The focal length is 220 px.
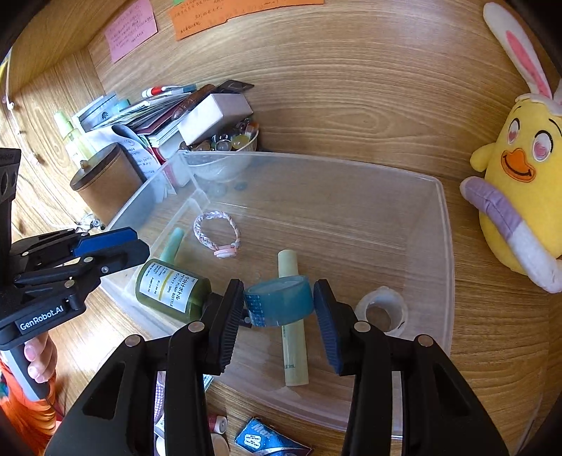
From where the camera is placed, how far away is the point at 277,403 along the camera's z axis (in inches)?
4.70

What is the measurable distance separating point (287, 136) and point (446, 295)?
10.68 inches

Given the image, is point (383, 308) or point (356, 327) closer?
point (356, 327)

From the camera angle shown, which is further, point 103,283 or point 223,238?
point 223,238

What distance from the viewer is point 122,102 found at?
29.2cm

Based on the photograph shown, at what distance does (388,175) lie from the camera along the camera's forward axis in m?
0.142

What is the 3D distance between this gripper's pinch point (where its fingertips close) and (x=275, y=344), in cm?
5.2

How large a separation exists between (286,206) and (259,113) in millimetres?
149

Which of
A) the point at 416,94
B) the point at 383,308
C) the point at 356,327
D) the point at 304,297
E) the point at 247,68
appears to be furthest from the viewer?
the point at 247,68

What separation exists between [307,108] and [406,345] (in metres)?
0.268

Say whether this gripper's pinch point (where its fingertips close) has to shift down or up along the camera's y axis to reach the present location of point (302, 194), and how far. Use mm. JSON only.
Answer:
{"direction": "up", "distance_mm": 72}

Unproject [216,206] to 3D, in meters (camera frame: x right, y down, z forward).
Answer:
(-0.074, -0.032, 0.258)

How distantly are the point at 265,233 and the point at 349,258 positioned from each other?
3.39 inches

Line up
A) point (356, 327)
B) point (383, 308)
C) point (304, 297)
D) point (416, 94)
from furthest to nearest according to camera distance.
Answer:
1. point (416, 94)
2. point (383, 308)
3. point (304, 297)
4. point (356, 327)

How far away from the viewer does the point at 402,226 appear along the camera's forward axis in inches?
6.87

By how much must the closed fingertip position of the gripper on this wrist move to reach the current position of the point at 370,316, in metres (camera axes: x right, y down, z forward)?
(0.067, 0.025, 0.010)

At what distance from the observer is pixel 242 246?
214 mm

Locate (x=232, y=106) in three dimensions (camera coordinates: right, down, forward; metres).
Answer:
(-0.054, -0.152, 0.226)

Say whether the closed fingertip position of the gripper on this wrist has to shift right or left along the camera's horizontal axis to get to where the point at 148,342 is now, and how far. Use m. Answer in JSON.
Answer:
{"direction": "left", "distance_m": 0.054}

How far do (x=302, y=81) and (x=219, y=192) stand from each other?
171mm

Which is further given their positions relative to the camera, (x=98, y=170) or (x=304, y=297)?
(x=98, y=170)

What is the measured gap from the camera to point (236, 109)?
233 millimetres

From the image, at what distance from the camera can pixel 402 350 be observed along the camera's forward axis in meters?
0.064

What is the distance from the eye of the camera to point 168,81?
0.258 m

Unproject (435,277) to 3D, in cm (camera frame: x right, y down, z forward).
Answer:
(9.3, 2.6, 9.9)

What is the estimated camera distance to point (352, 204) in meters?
0.183
